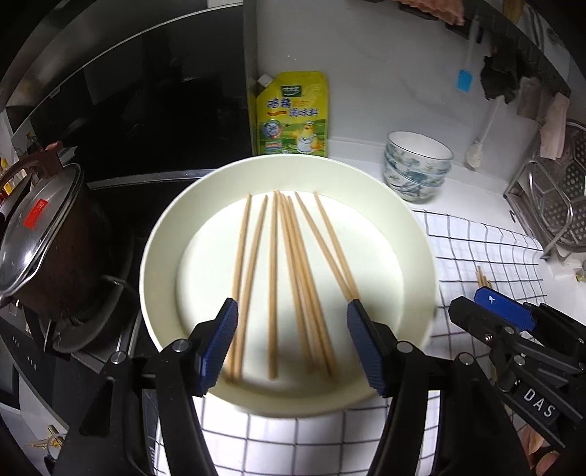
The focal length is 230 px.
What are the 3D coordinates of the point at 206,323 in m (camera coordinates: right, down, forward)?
(-0.038, 0.035, 0.090)

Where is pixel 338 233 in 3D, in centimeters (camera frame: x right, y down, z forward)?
(5.7, -1.5, 27.6)

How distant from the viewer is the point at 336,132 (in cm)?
38.8

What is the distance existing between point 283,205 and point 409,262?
6.82 inches

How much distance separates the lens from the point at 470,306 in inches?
4.01

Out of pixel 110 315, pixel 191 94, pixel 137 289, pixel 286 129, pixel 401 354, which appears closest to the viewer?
pixel 401 354

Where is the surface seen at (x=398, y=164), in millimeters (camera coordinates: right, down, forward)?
(162, -124, 302)

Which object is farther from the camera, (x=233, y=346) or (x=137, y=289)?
(x=137, y=289)

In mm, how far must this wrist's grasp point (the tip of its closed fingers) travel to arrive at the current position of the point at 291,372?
94

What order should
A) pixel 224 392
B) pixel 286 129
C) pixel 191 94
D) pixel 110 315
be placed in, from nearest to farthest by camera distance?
1. pixel 224 392
2. pixel 110 315
3. pixel 191 94
4. pixel 286 129

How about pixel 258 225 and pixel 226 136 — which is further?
pixel 226 136

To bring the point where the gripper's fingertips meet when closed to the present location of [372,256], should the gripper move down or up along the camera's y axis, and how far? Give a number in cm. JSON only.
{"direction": "up", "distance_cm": 2.2}

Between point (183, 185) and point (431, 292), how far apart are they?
411mm

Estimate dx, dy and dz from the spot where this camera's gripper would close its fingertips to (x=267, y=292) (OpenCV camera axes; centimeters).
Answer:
(-2.6, 1.4, 9.7)

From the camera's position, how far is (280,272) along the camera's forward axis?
0.241m

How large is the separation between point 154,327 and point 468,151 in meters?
0.616

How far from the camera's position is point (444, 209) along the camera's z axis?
1.162ft

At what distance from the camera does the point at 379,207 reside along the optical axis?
266 mm

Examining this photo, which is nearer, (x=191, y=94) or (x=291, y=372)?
(x=291, y=372)

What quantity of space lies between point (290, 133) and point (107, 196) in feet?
1.369

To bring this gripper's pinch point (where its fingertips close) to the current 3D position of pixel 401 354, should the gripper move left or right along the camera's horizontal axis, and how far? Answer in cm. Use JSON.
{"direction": "right", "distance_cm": 4.1}

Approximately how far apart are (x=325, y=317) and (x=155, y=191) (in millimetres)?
371

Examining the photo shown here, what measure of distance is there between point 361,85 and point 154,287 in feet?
1.396

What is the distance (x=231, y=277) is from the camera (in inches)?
9.31

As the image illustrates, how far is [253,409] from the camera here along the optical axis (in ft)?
0.381

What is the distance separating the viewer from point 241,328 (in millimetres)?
202

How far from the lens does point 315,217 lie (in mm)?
290
